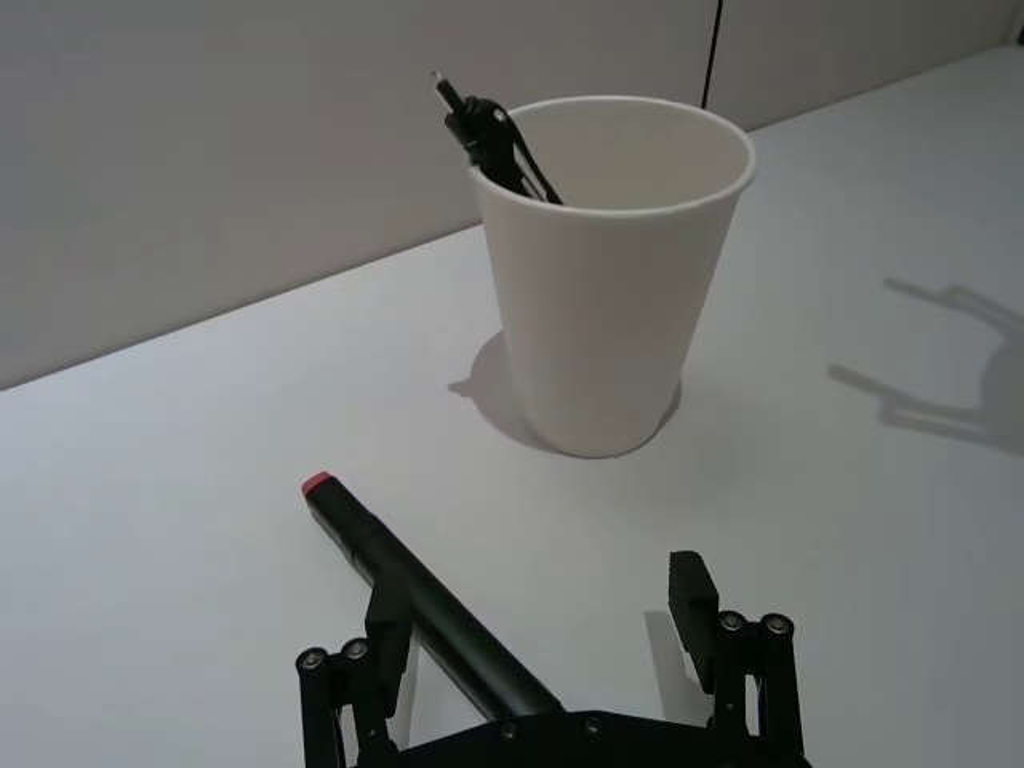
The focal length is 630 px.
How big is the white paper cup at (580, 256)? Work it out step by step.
Actual size ≈ 12.6 cm
Edges: (523, 415), (637, 98)
Size in pixels = √((637 − 523)² + (415 − 98)²) = 337 px
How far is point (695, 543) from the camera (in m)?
0.217
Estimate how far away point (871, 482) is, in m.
0.235
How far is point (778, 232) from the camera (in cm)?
38.1
